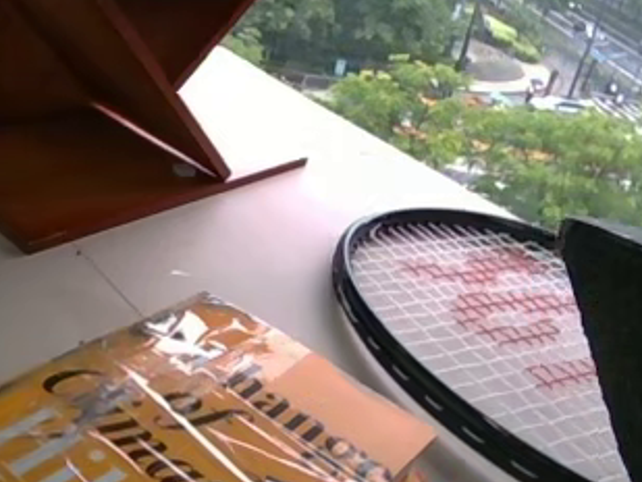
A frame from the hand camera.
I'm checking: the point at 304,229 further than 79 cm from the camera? no
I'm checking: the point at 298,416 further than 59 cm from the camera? no
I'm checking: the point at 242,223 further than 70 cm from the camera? no
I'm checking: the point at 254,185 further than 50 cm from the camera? yes
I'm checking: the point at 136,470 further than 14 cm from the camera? yes
